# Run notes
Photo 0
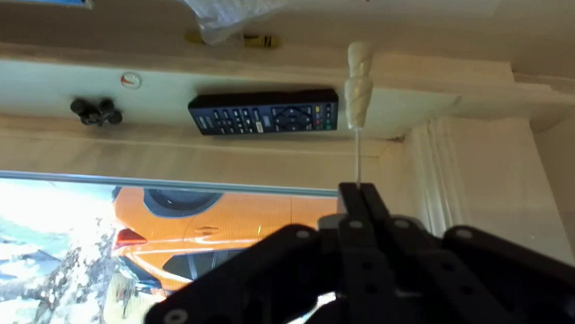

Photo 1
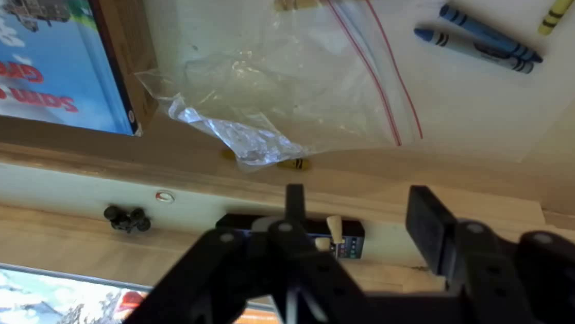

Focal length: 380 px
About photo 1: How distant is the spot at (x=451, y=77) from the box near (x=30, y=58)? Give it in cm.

27.8 centimetres.

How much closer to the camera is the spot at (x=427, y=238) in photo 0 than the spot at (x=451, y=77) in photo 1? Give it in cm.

15.5 centimetres.

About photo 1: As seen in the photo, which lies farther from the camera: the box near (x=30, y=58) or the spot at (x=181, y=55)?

The spot at (x=181, y=55).

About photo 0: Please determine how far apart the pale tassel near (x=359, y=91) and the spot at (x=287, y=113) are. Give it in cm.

15.2 centimetres.

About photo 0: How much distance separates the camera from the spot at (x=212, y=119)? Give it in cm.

34.3 centimetres.

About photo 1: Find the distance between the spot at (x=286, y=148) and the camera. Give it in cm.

27.2 centimetres.

